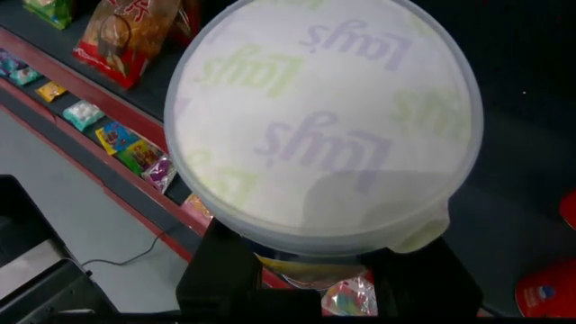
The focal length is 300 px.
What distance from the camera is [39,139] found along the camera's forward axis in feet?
5.097

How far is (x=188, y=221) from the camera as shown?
32.02 inches

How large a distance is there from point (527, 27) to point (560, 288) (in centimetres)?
29.6

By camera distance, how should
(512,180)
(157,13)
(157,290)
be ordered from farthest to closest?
(157,290) → (157,13) → (512,180)

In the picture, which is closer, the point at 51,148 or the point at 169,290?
the point at 169,290

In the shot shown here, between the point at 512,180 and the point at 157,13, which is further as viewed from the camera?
the point at 157,13

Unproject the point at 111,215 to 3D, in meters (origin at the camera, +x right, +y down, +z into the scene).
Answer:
(-0.783, 0.234, 1.315)

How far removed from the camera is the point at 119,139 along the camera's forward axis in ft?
3.071

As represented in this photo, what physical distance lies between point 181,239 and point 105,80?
0.813m

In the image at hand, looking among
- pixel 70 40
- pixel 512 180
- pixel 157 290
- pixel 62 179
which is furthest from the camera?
pixel 62 179

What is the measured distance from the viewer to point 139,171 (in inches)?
34.63

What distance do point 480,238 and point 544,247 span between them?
0.207 ft

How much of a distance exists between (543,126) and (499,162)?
4.00 inches

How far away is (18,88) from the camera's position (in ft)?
3.716

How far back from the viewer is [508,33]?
0.370 m

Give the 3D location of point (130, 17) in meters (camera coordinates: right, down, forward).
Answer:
(-0.248, -0.231, 0.468)

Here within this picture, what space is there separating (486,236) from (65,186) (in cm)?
167.0

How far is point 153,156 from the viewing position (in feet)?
2.966

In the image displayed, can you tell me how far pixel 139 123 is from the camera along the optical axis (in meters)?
0.455

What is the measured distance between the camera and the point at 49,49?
0.559 metres

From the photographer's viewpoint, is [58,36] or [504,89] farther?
[58,36]

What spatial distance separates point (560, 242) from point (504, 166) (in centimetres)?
10.0

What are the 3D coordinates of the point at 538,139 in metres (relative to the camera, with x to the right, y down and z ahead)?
(0.339, -0.033, 0.399)
